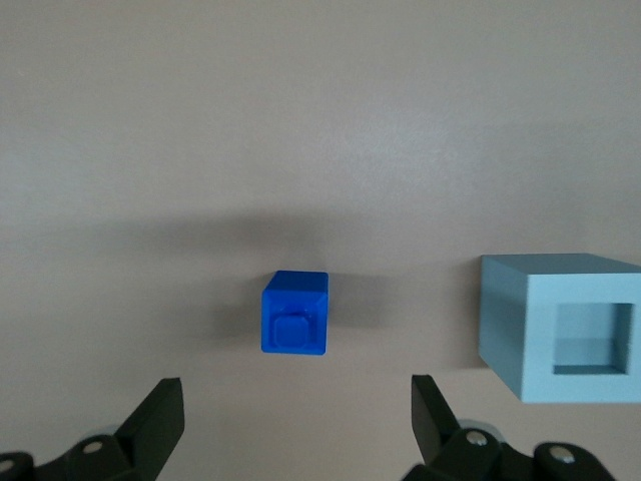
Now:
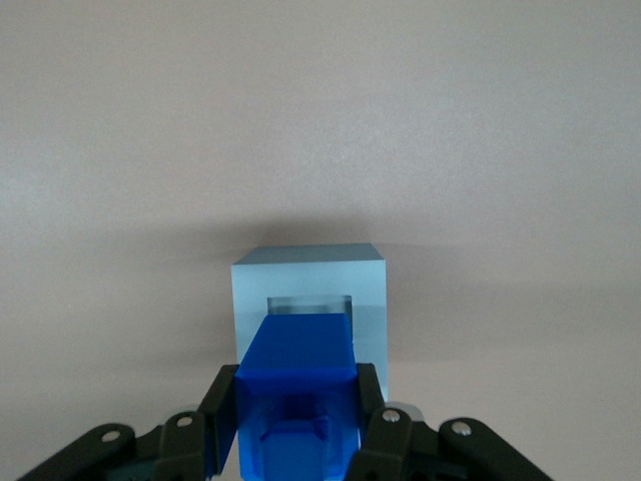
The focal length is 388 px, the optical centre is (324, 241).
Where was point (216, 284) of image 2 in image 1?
[446, 287]
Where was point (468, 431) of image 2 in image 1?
on the gripper
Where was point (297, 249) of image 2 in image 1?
[537, 258]
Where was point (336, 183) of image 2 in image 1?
[565, 199]
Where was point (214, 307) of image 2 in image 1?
[442, 308]
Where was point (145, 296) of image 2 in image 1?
[379, 297]
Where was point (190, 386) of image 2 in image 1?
[412, 381]
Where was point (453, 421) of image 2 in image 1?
on the gripper
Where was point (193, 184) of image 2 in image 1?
[434, 196]
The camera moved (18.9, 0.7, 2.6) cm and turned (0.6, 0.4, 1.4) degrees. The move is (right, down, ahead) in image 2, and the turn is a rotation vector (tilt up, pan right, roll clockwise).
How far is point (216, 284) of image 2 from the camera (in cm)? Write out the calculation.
Same point in image 1: (446, 287)
Lens distortion: small
Without the rotation = (446, 287) rotated by (-0.6, -0.4, -1.4) degrees = (444, 288)
Disparity in x = 444 - 216 = 228 px
Pixels from centre = 444 - 324 = 120 px
Depth = (focal length × move right - pixels from centre × move ahead) / disparity = (388 × 18.9 - 120 × 2.6) / 228 = (7333.2 - 312) / 228 = 7021.2 / 228 = 30.8 cm
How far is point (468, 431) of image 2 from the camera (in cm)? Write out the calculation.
Same point in image 1: it moves with the camera, so can't triangulate
Estimated depth ≈ 9.7 cm
